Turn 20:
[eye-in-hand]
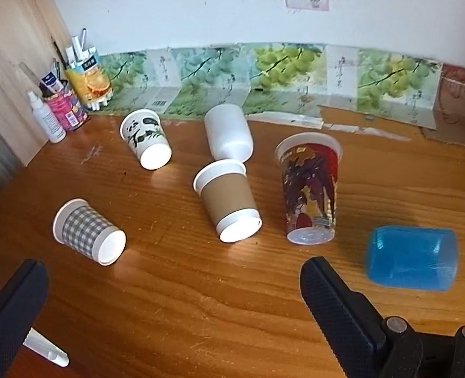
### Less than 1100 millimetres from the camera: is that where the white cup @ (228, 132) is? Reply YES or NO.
YES

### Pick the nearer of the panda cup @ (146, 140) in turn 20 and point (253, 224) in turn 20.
In the comparison between the panda cup @ (146, 140) in turn 20 and point (253, 224) in turn 20, the closer to the camera is point (253, 224) in turn 20.

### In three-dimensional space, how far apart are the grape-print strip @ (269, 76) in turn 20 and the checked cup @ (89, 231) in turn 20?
From the grape-print strip @ (269, 76) in turn 20 to the checked cup @ (89, 231) in turn 20 it is 425 millimetres.

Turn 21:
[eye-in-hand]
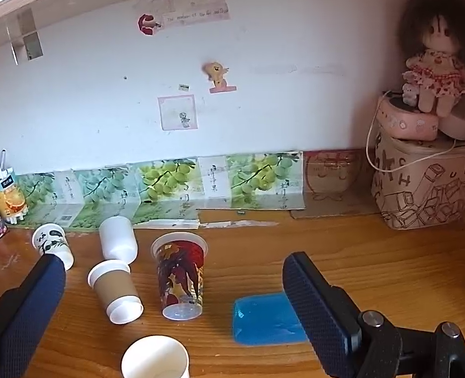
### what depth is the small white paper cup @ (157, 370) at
The small white paper cup @ (157, 370) sits 331 millimetres from the camera.

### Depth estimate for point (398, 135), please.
The distance between the lens and point (398, 135) is 463 millimetres.

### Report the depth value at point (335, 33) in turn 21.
Along the camera's viewing axis, point (335, 33) in turn 21 is 480 millimetres out.

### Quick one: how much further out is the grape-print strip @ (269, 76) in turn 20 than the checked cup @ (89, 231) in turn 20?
Measured from the camera, the grape-print strip @ (269, 76) in turn 20 sits behind the checked cup @ (89, 231) in turn 20 by 202 millimetres.

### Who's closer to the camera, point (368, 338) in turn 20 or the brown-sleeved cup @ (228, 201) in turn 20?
Between point (368, 338) in turn 20 and the brown-sleeved cup @ (228, 201) in turn 20, the one closer to the camera is point (368, 338) in turn 20.

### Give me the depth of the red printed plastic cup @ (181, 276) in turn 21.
Relative to the camera, the red printed plastic cup @ (181, 276) in turn 21 sits at a depth of 412 millimetres.

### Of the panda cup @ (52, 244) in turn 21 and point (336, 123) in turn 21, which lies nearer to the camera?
Of the panda cup @ (52, 244) in turn 21 and point (336, 123) in turn 21, the one in front from the camera's view is the panda cup @ (52, 244) in turn 21.

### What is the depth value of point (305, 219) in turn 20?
From where the picture was taken, point (305, 219) in turn 20 is about 326 millimetres away.

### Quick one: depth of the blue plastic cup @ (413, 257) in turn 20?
From the lens, the blue plastic cup @ (413, 257) in turn 20 is about 275 millimetres away.

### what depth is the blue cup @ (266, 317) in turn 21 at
The camera is separated from the blue cup @ (266, 317) in turn 21 by 358 millimetres.

